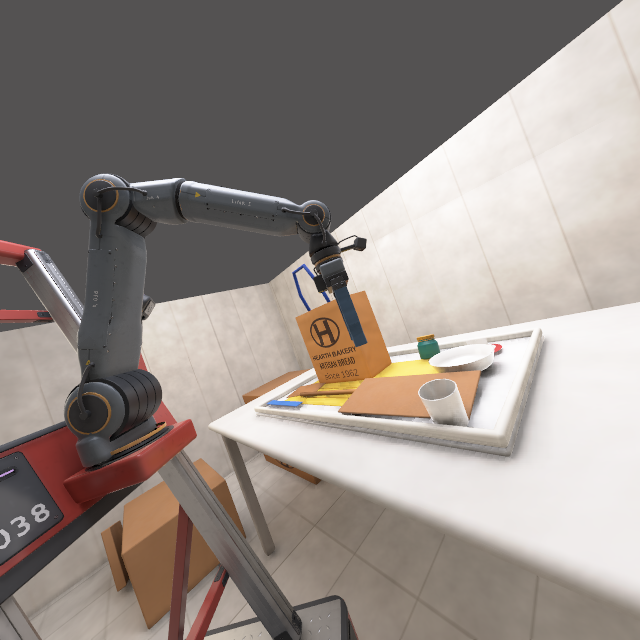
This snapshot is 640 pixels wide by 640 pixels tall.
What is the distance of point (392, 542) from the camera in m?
1.037

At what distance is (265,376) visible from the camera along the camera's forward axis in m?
2.614

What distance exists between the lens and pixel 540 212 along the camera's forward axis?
109.8cm

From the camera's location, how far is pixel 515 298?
1245mm

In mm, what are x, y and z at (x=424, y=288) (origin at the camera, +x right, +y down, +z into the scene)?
(696, -210, 1571)

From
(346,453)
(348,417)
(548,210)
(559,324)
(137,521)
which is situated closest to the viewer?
(346,453)

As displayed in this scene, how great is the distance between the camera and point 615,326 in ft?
2.135

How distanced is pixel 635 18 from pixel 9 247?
7.038 feet

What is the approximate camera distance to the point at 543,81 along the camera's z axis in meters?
0.992

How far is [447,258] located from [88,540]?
297.5cm

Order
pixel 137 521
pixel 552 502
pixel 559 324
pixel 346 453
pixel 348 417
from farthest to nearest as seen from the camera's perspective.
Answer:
pixel 137 521
pixel 559 324
pixel 348 417
pixel 346 453
pixel 552 502

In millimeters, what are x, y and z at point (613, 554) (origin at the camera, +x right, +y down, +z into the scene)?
(271, 217, 218)

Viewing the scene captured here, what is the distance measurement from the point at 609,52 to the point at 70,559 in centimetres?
373.3

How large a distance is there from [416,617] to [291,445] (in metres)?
0.747

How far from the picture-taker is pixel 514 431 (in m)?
0.397

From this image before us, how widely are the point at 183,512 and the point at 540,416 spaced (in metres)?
0.920

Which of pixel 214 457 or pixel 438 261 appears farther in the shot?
pixel 214 457

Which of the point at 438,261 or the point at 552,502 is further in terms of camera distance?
the point at 438,261

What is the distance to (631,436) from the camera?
0.323 metres

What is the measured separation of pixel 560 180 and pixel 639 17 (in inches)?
19.08

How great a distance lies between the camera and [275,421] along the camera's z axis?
905mm

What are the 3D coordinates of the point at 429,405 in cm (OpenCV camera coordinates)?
(20.8, 16.2, 44.7)
